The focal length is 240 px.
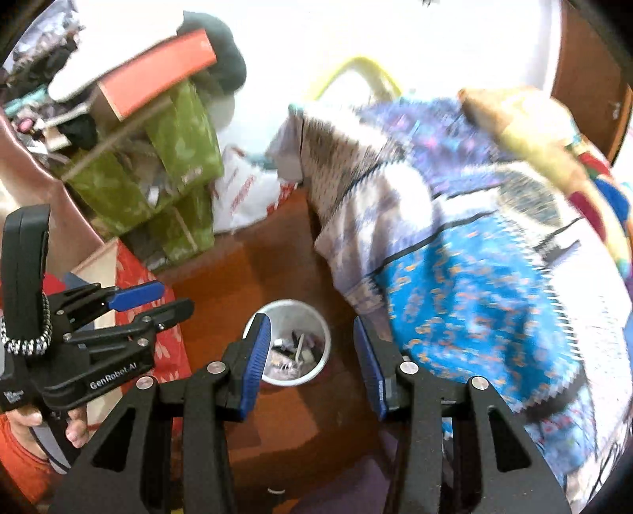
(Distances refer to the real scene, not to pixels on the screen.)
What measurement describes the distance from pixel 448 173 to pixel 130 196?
0.71m

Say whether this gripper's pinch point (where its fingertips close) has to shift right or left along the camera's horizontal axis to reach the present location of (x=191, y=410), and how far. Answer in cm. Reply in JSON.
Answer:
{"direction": "left", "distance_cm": 3.5}

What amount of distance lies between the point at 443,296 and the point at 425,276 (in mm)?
35

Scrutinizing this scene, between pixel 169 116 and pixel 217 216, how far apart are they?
48.5 centimetres

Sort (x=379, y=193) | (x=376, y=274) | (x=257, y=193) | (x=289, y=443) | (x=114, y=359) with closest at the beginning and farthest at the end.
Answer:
(x=114, y=359) → (x=379, y=193) → (x=376, y=274) → (x=289, y=443) → (x=257, y=193)

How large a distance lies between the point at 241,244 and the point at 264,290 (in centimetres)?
21.8

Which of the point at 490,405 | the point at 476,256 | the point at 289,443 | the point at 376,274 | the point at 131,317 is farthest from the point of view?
the point at 289,443

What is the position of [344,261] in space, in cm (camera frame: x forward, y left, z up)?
(35.5, -5.1, 0.1)

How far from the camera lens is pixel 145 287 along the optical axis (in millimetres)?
178

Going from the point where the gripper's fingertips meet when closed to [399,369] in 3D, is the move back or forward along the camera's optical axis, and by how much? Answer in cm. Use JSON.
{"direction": "back", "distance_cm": 5.6}

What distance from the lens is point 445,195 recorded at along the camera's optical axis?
0.28 m

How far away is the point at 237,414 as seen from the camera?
0.06m

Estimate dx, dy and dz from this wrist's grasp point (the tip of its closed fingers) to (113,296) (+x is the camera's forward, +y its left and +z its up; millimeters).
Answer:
(21, 161, 8)

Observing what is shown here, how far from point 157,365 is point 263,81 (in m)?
1.04

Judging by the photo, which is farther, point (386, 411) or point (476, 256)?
point (476, 256)

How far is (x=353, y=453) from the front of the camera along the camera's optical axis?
47.3cm

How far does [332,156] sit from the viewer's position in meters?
0.37

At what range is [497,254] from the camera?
22.6cm

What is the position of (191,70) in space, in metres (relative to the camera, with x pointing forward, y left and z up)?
(0.353, 0.251, 0.407)

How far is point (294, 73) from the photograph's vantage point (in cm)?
78.6

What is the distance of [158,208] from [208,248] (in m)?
0.32

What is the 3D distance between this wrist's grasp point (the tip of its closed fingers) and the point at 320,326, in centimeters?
39.7

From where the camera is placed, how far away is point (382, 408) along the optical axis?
6.3cm

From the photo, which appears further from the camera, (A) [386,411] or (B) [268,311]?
(B) [268,311]

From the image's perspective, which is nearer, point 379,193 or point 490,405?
point 490,405

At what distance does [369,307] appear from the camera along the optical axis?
1.108ft

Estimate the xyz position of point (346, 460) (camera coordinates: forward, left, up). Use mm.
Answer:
(464, -96, -506)
